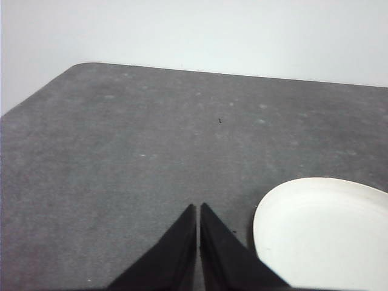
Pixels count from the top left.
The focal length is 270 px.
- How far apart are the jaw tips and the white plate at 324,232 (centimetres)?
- 21.3 centimeters
